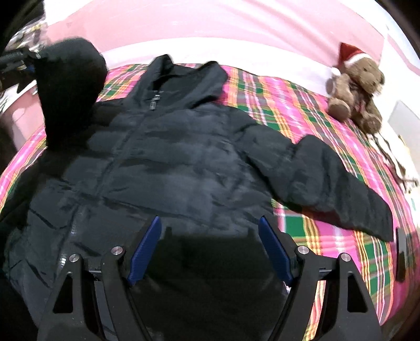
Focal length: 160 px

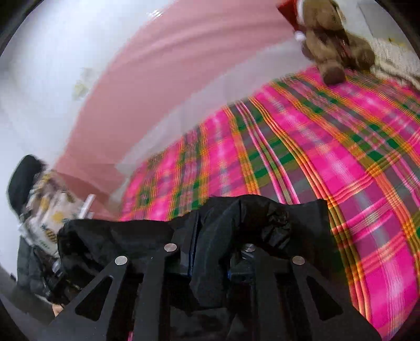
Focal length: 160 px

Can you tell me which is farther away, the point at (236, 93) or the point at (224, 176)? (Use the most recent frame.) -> The farther one is the point at (236, 93).
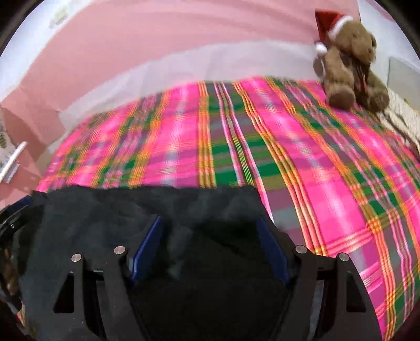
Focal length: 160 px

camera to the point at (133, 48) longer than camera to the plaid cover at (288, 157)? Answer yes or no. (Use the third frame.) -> yes
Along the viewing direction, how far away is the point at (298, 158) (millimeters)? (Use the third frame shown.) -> Looks like 269 millimetres.
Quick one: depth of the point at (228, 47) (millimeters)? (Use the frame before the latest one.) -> I'd say 557 millimetres.
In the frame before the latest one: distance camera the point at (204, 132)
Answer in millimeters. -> Its depth is about 746 millimetres.
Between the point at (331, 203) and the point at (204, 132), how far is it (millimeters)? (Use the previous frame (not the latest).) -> Close to 629 millimetres.
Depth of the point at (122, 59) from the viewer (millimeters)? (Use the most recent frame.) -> About 476 millimetres from the camera.
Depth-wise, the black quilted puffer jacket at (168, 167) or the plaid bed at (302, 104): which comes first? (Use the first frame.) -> It looks like the black quilted puffer jacket is nearer.
